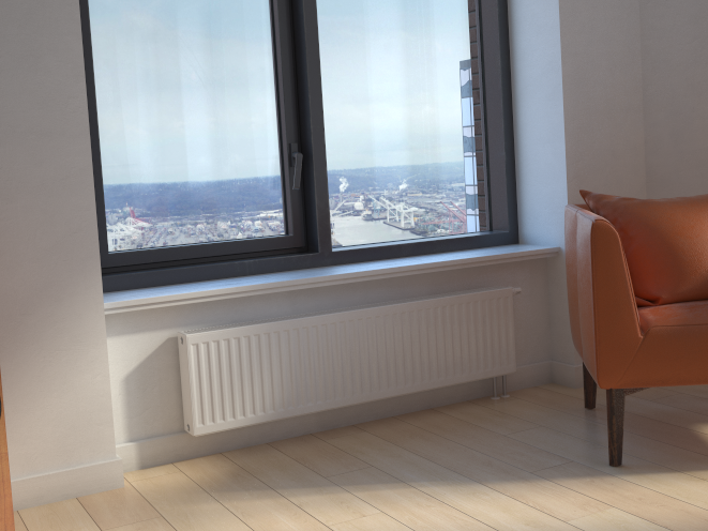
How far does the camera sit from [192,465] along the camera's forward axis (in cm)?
333

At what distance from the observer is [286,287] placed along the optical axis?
11.4 feet

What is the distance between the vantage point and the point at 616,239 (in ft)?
9.57

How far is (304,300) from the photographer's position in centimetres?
359

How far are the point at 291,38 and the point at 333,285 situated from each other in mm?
1022

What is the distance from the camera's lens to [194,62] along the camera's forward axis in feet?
12.0

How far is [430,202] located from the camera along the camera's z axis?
420cm

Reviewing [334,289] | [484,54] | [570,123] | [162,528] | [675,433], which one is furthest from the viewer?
[484,54]

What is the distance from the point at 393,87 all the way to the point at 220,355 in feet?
4.79

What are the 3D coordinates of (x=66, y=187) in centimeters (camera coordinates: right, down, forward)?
(-91, -25, 300)

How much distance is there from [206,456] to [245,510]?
0.59 meters

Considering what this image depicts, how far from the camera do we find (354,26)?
3.96 m

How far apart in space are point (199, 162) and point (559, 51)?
60.9 inches

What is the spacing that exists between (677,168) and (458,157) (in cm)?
95

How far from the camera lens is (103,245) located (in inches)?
137

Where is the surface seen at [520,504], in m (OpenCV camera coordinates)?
(0.48, 0.69, 2.76)

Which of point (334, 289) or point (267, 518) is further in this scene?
point (334, 289)

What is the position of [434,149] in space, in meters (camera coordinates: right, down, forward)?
(0.36, -0.52, 4.19)

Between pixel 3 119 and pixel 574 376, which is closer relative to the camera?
pixel 3 119

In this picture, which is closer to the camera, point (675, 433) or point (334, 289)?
point (675, 433)

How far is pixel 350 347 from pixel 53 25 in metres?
1.54

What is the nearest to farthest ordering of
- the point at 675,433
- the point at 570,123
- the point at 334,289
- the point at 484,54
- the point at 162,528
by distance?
the point at 162,528, the point at 675,433, the point at 334,289, the point at 570,123, the point at 484,54

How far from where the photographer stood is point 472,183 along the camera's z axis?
430 centimetres
